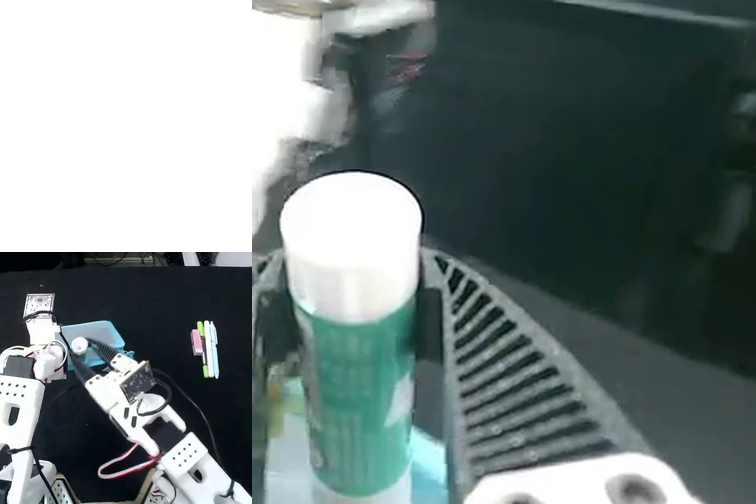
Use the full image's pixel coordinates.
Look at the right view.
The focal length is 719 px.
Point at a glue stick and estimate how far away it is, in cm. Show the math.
Pixel: (351, 367)
Endpoints: (302, 356), (414, 356)
Size in the image = 414 − 302 = 112 px
Physical size ≈ 2.0 cm
Depth = focal length × physical size / size in the image = 719 × 2.0 / 112 = 12.8 cm
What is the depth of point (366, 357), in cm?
12.0
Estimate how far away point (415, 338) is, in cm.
12.7
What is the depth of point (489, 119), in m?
0.75
